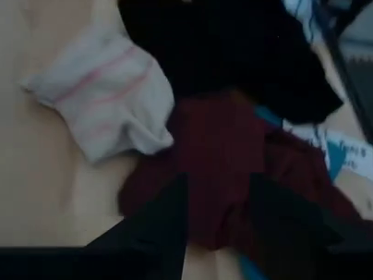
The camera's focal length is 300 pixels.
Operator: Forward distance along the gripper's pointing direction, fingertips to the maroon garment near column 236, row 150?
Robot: 7.9 centimetres ahead.
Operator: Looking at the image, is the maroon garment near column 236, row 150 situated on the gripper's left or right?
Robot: Right, judging by the image.
